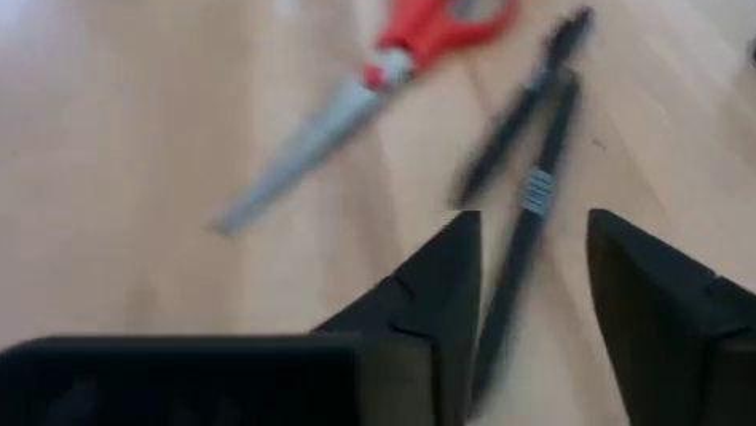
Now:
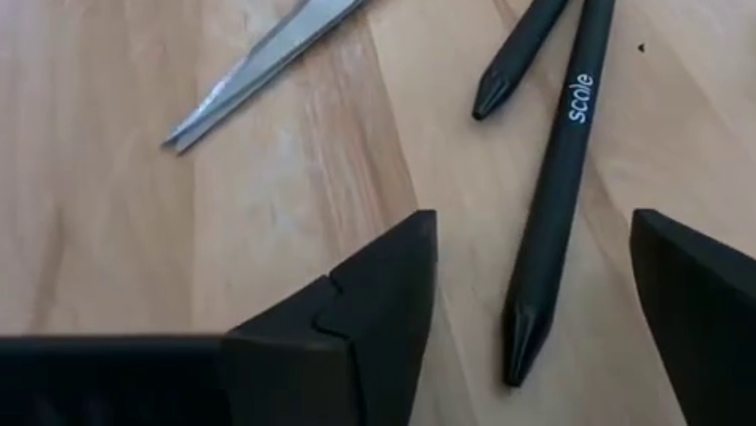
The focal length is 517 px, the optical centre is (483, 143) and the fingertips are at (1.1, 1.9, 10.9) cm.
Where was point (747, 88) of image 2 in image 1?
[685, 177]
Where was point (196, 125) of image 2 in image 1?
[242, 212]
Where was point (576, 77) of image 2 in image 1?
[539, 172]
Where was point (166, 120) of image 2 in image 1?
[219, 208]
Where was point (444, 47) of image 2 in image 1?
[436, 142]
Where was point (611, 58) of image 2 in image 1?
[572, 151]
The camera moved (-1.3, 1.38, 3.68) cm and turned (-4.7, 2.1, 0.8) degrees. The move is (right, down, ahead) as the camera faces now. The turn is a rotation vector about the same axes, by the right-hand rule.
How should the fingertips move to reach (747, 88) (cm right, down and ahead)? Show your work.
Match in image 1: (685, 177)
Lens distortion: small
Without the rotation = (685, 177) rotated by (4.7, -2.1, -0.8) degrees = (663, 132)
Shift in x = 663 - 747 = -84 px
Pixels from centre = 663 - 483 = 180 px
Depth = (focal length × move right - pixels from centre × move ahead) / shift = (517 × (-1.3) - 180 × 3.68) / (-84) = (-672.1 - 662.4) / (-84) = -1334.5 / (-84) = 15.9 cm
Right of the camera = (x - centre x) × depth / focal length = (747 - 483) × 15.9 / 517 = 8.1 cm
Down from the camera = (y - centre y) × depth / focal length = (88 - 143) × 15.9 / 517 = -1.7 cm
Offset = (right, down, depth) - fingertips = (8.1, -1.7, 15.9) - (1.1, 1.9, 10.9) = (7.0, -3.6, 5.0) cm
Between the fingers? no
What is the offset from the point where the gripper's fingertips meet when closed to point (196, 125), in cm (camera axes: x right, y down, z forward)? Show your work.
Match in image 1: (242, 212)
Lens distortion: small
Without the rotation = (242, 212) rotated by (4.7, -2.1, -0.8) degrees = (221, 174)
Shift in y = 174 - 125 = 49 px
Pixels from centre = 174 - 143 = 31 px
Depth = (focal length × move down - pixels from centre × move ahead) / shift = (517 × 1.38 - 31 × 3.68) / 49 = (713.46 - 114.08) / 49 = 599.38 / 49 = 12.2 cm
Right of the camera = (x - centre x) × depth / focal length = (196 - 483) × 12.2 / 517 = -6.8 cm
Down from the camera = (y - centre y) × depth / focal length = (125 - 143) × 12.2 / 517 = -0.4 cm
Offset = (right, down, depth) - fingertips = (-6.8, -0.4, 12.2) - (1.1, 1.9, 10.9) = (-7.9, -2.3, 1.3) cm
Between the fingers? no
